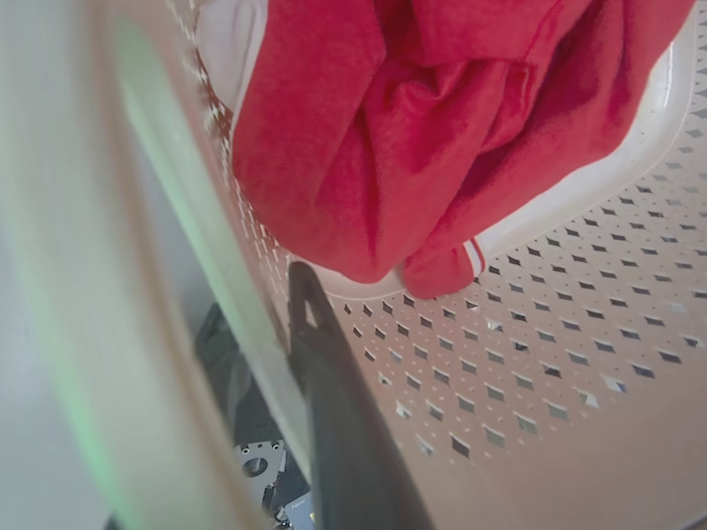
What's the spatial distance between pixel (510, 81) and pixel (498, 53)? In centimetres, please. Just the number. 1.6
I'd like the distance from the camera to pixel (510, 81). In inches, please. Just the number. 6.4
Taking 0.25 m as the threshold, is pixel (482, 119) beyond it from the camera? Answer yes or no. no
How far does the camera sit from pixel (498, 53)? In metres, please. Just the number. 0.149
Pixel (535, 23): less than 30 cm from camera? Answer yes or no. yes
